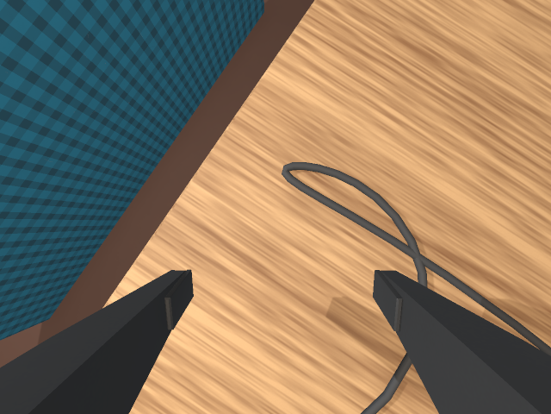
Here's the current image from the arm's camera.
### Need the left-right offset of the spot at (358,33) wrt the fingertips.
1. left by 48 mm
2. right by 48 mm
2

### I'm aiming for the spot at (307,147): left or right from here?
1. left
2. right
2

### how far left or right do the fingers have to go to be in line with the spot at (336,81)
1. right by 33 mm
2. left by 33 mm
1

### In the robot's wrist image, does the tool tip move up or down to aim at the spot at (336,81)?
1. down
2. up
2

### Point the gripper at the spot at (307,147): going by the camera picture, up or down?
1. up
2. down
1

